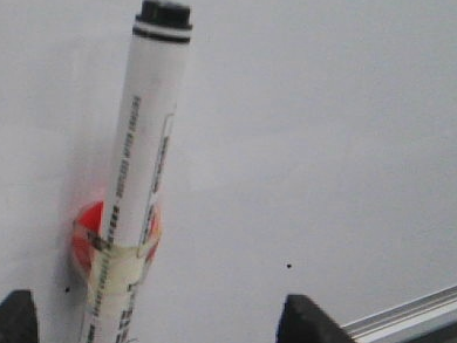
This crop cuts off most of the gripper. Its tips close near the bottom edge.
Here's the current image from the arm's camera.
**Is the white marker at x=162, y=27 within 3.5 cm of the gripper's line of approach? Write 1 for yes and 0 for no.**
0

